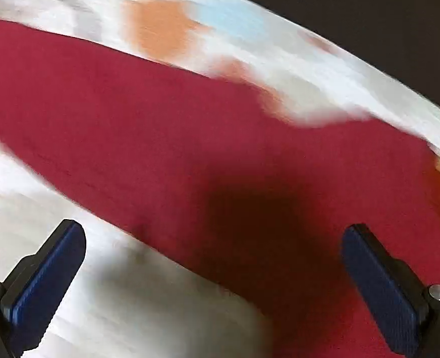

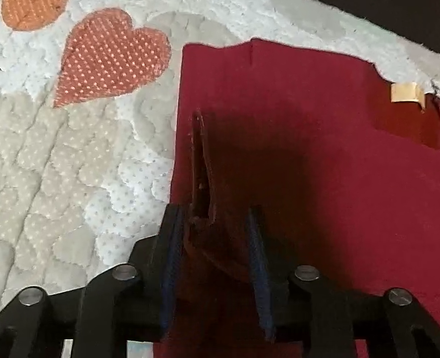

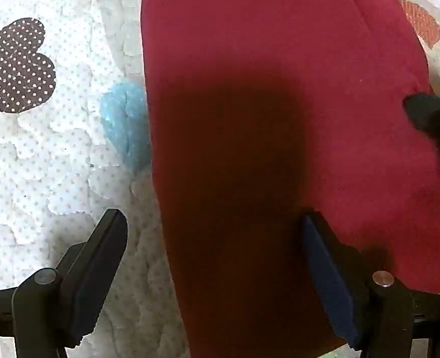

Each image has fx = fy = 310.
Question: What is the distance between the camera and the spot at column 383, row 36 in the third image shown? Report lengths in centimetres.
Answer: 15.4

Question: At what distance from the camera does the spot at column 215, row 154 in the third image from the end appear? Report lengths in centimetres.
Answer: 20.4

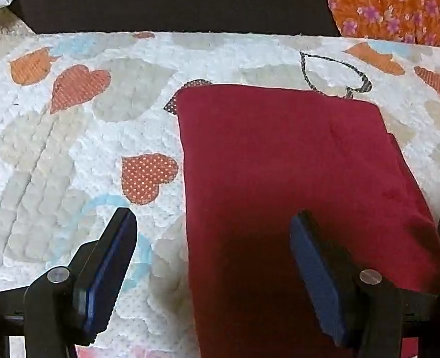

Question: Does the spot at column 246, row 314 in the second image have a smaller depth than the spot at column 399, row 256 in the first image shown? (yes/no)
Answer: Yes.

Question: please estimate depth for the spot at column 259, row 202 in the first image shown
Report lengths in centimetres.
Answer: 21.0

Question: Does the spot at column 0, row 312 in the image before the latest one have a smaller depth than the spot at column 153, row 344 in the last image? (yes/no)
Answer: Yes.

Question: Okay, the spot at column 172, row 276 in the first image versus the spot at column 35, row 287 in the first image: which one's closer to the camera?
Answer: spot at column 35, row 287 in the first image

